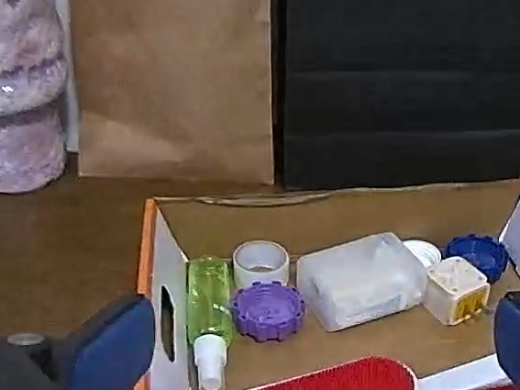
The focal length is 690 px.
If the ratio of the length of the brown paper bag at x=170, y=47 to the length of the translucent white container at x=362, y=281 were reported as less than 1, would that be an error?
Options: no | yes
yes

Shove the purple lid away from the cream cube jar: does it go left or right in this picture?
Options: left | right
left

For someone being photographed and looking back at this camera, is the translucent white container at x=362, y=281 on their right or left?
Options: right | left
left

